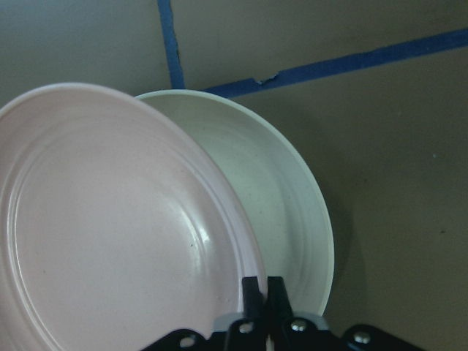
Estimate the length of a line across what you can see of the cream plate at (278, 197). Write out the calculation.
Actual span ~ 14.1 cm
Opposite edges: (192, 91), (332, 281)
Span in the image = sqrt((332 - 192)**2 + (281 - 91)**2) = 236 px
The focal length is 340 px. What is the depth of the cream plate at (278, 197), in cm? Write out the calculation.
Distance from the camera = focal length * actual span / span in the image = 340 * 14.1 / 236 = 20.3 cm
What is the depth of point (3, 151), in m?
0.194
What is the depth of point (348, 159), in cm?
21.1
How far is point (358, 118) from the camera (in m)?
0.208
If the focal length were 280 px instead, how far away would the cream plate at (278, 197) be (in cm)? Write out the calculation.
Distance from the camera = focal length * actual span / span in the image = 280 * 14.1 / 236 = 16.7 cm
